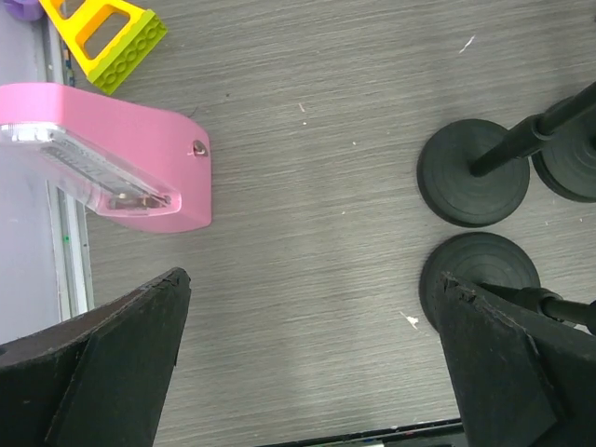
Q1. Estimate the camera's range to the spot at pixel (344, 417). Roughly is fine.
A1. approximately 0.39 meters

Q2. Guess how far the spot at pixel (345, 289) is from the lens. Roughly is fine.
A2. approximately 0.40 meters

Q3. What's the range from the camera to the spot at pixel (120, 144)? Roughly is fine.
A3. approximately 0.29 meters

